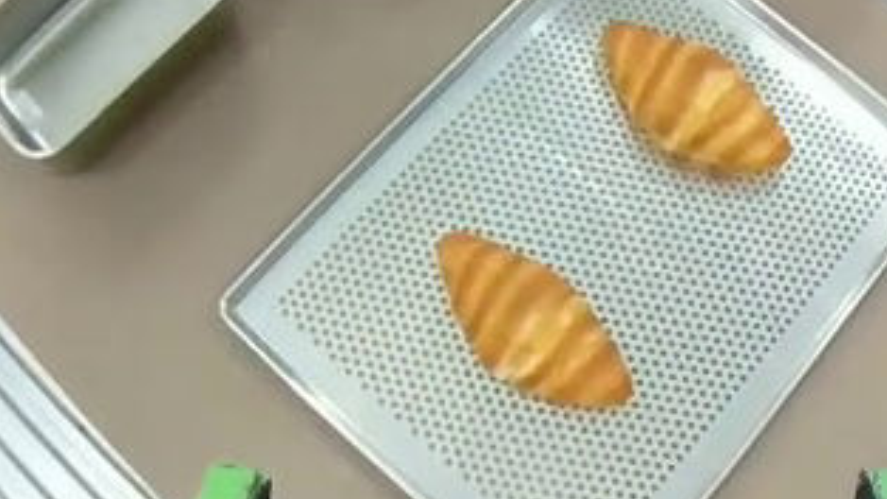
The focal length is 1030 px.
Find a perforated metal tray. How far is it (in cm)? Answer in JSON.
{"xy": [718, 284], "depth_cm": 65.4}
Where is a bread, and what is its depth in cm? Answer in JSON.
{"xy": [537, 330], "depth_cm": 59.1}
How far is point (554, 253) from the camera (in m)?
0.655
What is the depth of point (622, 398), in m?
0.603
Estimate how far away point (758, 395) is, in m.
0.629
